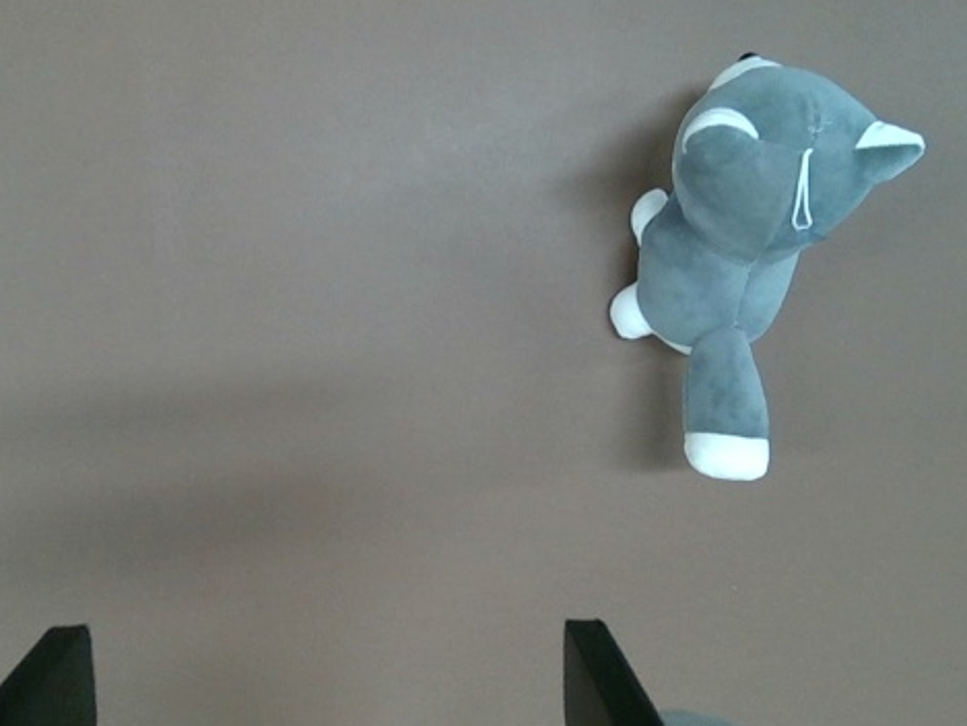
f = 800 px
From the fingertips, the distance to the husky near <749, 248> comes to 42.7 cm.
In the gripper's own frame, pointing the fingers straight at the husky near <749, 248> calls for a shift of 24.3 cm to the right and 8.0 cm up.
